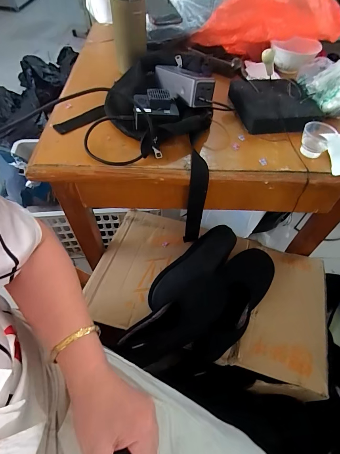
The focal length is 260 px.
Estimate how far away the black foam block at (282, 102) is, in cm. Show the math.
Edges: (233, 106), (319, 108)
Actual size: about 17.6 cm
Size in the image = sqrt((319 - 233)^2 + (108 - 106)^2) = 86 px
Depth = focal length * actual size / size in the image = 260 * 17.6 / 86 = 53.2 cm
